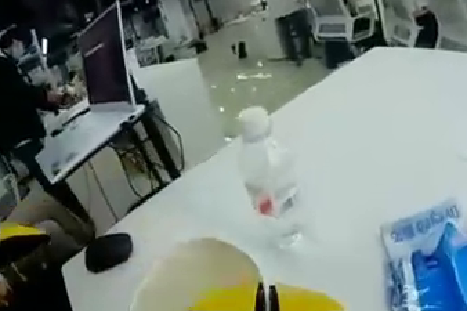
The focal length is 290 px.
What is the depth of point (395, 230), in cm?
30.4
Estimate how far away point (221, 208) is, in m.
0.461
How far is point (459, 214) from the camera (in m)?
0.284
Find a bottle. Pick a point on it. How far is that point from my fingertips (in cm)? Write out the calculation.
Where the fingertips would meet: pixel (291, 276), depth ≈ 12.8 cm
Bottle: pixel (265, 162), depth ≈ 29.6 cm
Forward = object depth - fingertip depth = 29.6 - 12.8 = 16.8 cm
Right of the fingertips ≈ -1.3 cm
Down from the fingertips ≈ -5.0 cm
Total distance = √(forward² + right² + down²) = √(16.8² + (-1.3)² + (-5.0)²) = 17.6 cm
